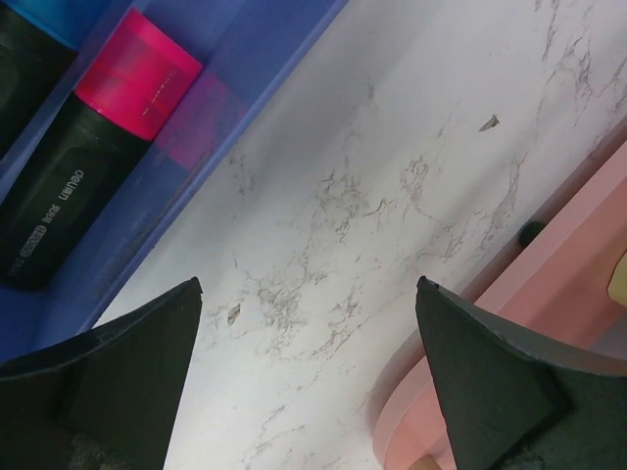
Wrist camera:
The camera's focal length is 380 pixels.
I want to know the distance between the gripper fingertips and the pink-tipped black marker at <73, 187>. Roughly 0.089 metres.
